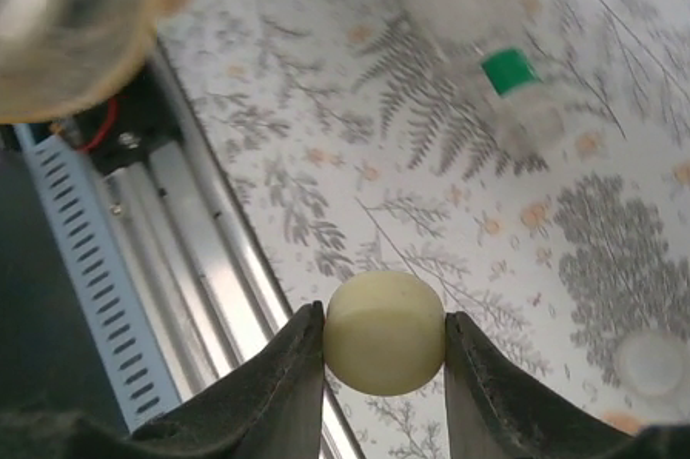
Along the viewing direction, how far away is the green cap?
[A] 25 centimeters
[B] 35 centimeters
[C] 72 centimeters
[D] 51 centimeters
[B] 35 centimeters
